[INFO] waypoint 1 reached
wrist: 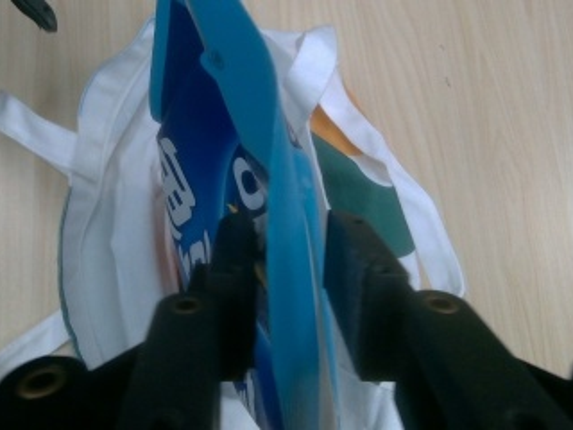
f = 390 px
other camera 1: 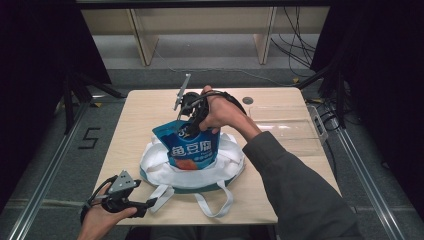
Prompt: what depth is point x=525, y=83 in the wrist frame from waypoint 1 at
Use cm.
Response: approx. 36.0 cm

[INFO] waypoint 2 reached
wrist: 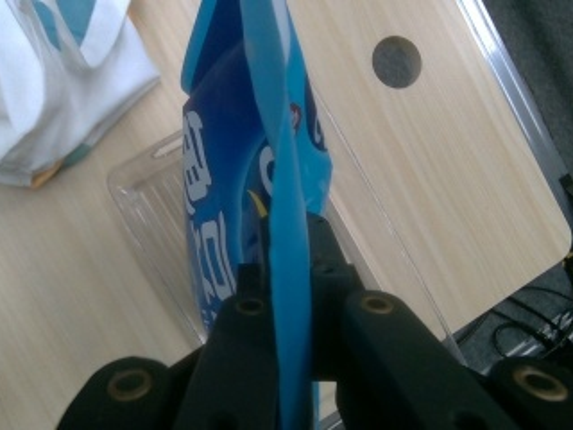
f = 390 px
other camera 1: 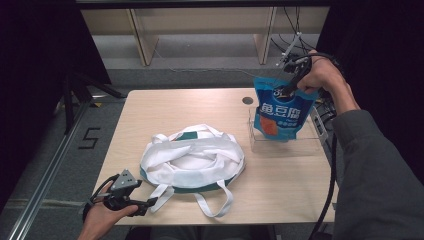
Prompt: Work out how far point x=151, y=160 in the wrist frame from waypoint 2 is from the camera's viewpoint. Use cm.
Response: approx. 32.1 cm

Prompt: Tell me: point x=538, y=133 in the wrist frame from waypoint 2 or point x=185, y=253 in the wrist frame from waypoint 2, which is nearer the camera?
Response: point x=185, y=253 in the wrist frame from waypoint 2

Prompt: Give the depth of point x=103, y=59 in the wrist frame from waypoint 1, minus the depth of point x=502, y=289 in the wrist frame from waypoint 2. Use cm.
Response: -8.9 cm

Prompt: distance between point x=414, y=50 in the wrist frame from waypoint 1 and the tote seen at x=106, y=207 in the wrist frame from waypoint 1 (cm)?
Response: approx. 28.5 cm

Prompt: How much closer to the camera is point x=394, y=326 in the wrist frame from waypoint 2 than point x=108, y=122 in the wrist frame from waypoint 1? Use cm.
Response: 17.5 cm

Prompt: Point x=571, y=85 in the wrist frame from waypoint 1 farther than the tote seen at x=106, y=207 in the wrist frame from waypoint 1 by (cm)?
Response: approx. 11.6 cm

